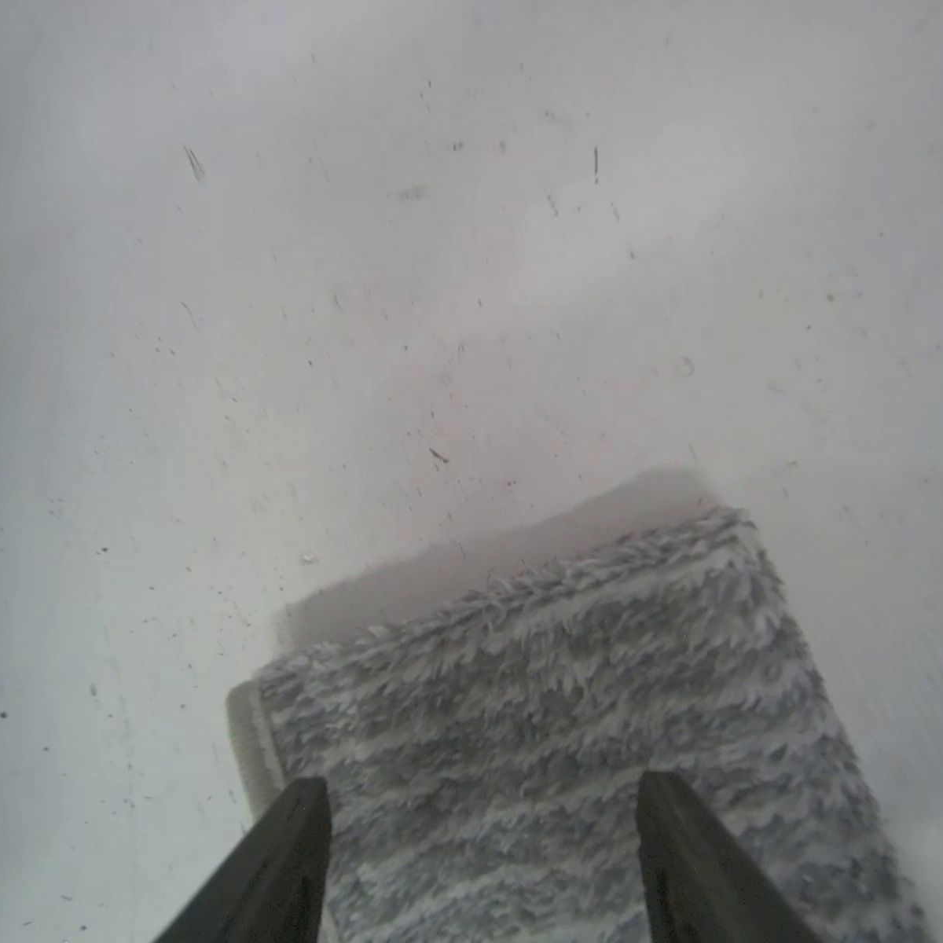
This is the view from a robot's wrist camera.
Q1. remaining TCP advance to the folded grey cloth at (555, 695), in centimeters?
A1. 2.2 cm.

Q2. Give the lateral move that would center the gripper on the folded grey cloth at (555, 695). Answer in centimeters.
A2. 2.5 cm right.

